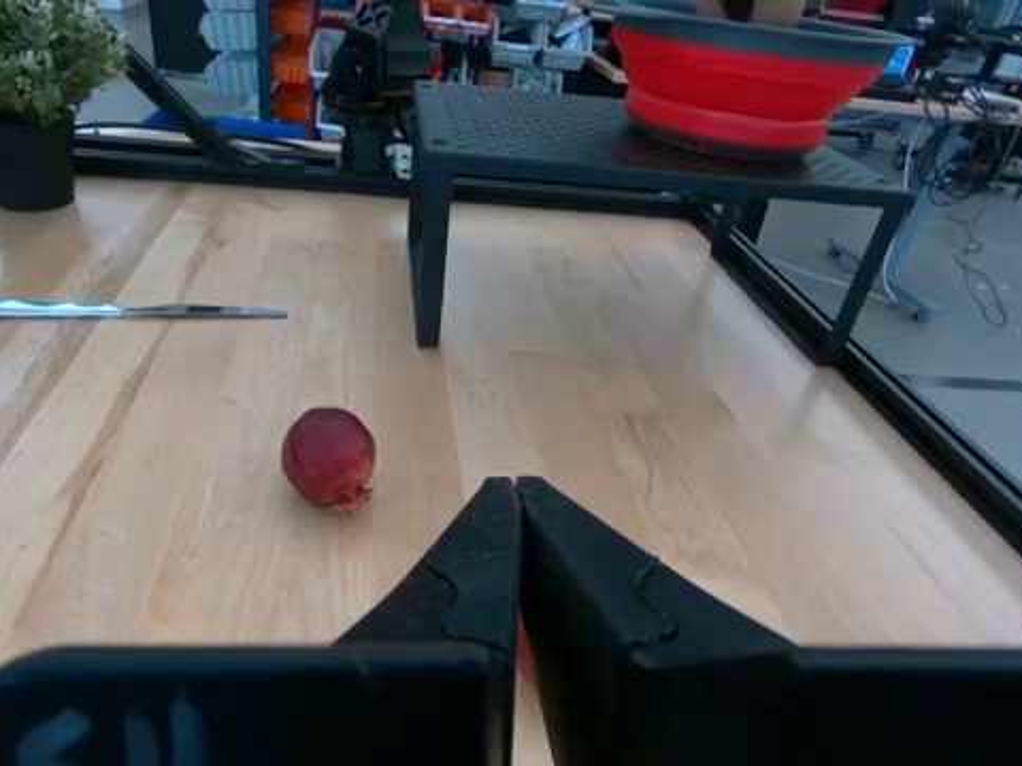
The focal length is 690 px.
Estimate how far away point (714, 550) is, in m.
0.35
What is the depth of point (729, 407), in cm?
46.1
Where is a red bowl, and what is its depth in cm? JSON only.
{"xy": [742, 86], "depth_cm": 41.9}
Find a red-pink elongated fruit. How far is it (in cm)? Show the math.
Position in the image: (328, 443)
Edge pixels: (322, 506), (334, 409)
Apparent span = √((334 − 322)² + (506 − 409)²) = 98 px
Real span ≈ 4.7 cm
Depth = focal length × real span / apparent span = 690 × 4.7 / 98 = 33.1 cm
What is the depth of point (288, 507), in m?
0.34
